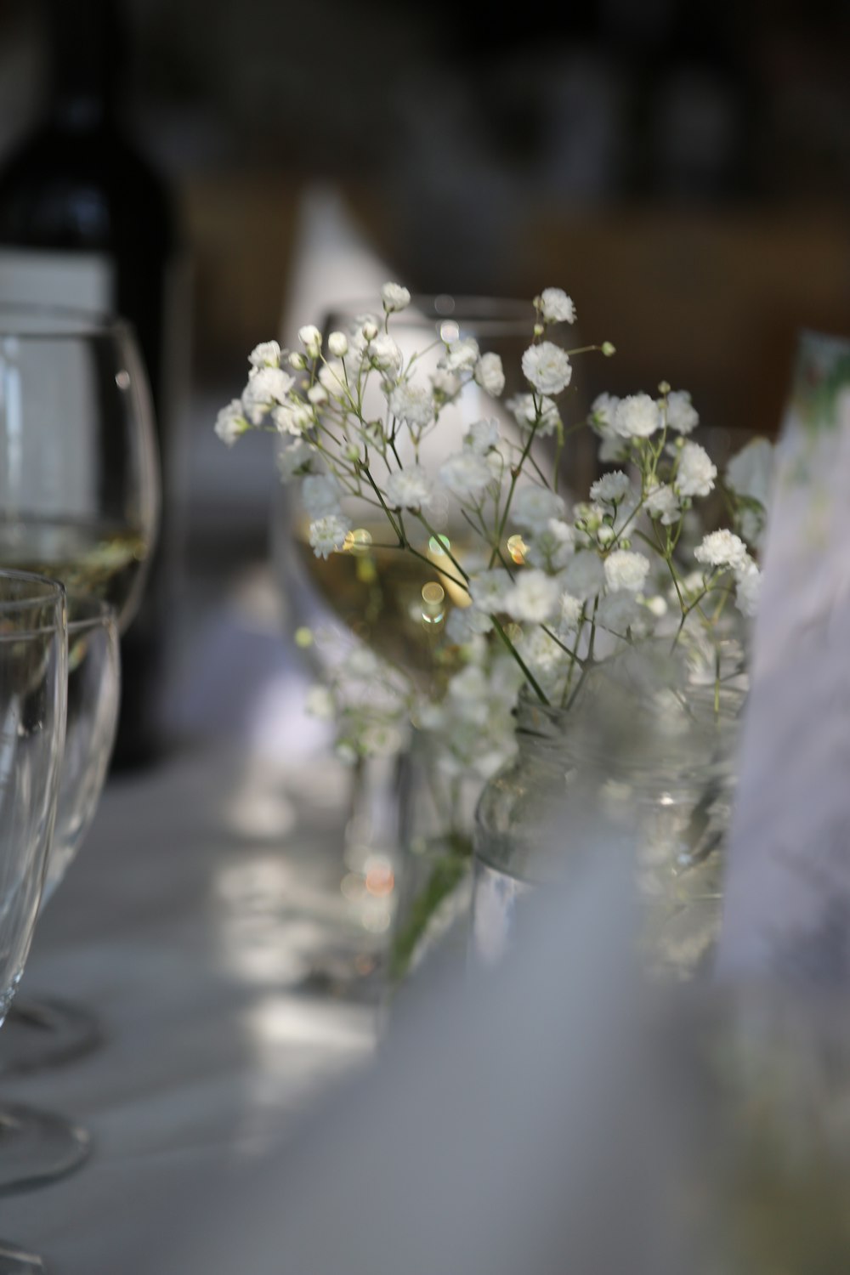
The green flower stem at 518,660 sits 21.8 in from the camera.
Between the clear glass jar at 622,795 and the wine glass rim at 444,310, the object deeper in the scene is the wine glass rim.
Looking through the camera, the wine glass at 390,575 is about 29.9 in away.
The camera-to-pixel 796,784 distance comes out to 19.9 in.
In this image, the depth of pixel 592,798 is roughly 21.0 in.
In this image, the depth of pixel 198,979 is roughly 29.1 in.
